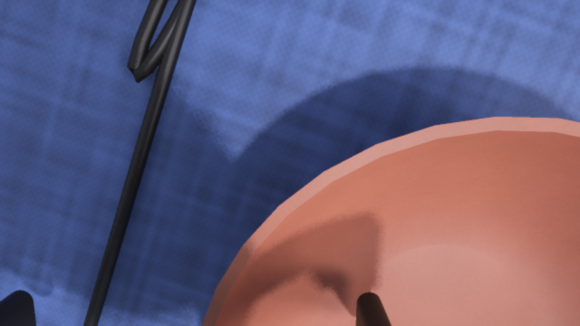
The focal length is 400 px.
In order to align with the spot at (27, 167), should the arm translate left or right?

left

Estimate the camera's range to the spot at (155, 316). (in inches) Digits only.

5.7

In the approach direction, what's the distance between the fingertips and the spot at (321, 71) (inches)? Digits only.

0.4

